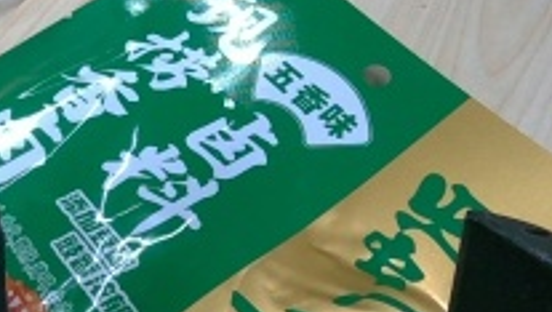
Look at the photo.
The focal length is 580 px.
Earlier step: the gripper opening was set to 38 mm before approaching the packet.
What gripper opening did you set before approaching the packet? 38 mm
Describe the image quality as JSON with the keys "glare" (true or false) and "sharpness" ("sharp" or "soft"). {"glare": true, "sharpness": "soft"}
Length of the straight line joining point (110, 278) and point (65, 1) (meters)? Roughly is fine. 0.11
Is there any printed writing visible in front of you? Yes, there are large printed characters in view.
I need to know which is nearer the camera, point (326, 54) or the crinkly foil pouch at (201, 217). crinkly foil pouch at (201, 217)
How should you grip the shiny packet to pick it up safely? Pinch it gently but firmly by an edge, so that the flexible packaging doesn't slip or tear.
